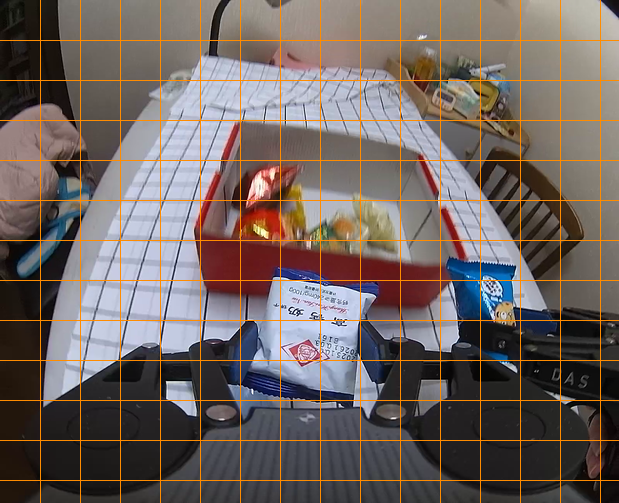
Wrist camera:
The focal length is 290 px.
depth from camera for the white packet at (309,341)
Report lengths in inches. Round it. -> 6
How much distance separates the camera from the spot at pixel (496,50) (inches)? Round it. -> 32
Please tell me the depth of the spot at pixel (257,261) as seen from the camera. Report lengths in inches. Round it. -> 11
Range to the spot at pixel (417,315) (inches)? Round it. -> 14
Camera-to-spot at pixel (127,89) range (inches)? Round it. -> 31
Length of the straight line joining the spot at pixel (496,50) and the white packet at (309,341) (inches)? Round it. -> 57
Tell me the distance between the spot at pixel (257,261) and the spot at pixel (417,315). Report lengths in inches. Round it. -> 9
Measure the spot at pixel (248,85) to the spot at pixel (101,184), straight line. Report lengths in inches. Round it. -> 19
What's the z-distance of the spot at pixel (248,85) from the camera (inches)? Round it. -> 27
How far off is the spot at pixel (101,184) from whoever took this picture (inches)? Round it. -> 16
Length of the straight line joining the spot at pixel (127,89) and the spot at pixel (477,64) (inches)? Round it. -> 56
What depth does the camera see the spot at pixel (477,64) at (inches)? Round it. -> 35
